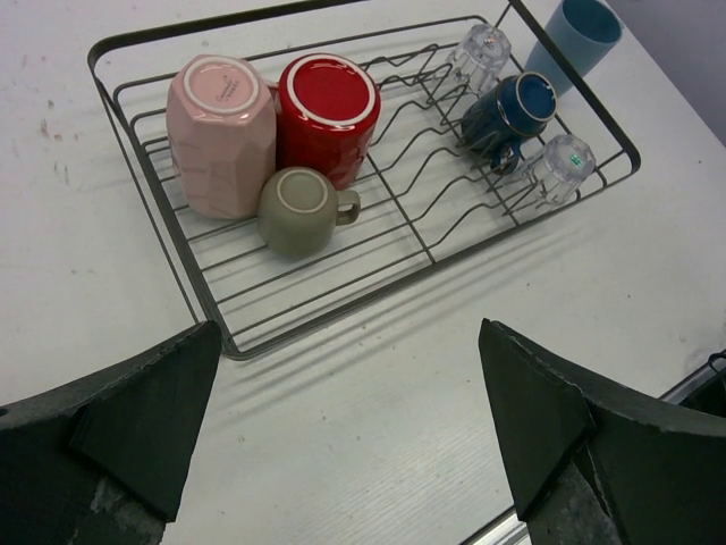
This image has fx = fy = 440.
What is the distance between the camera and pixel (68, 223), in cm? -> 36.7 cm
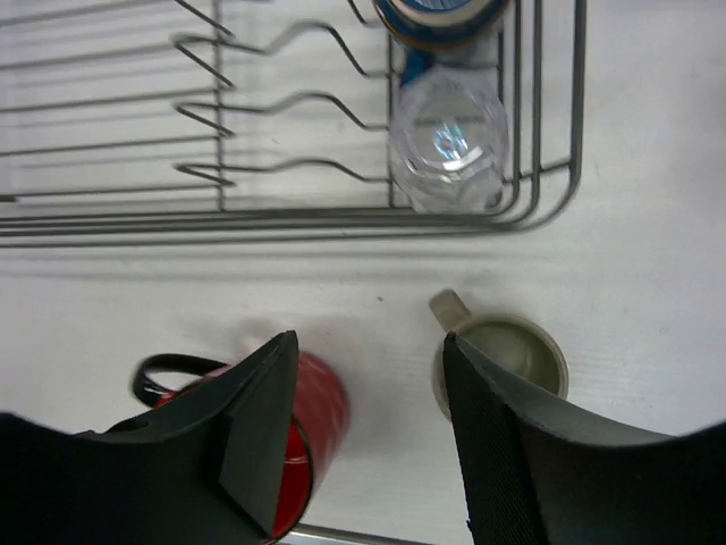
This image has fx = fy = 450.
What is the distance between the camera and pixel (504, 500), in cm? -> 7.8 cm
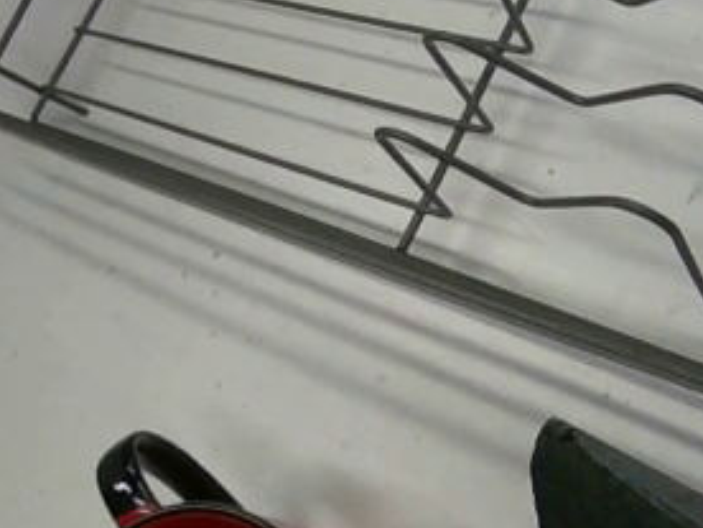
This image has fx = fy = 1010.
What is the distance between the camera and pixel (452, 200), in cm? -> 34.7 cm
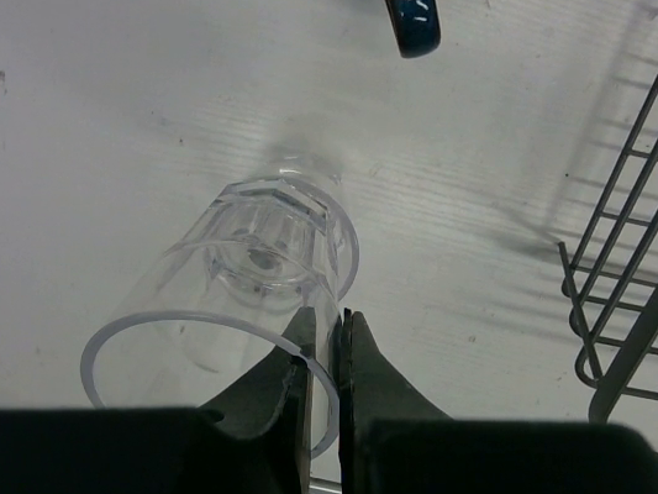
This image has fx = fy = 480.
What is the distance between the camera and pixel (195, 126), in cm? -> 24.3 cm
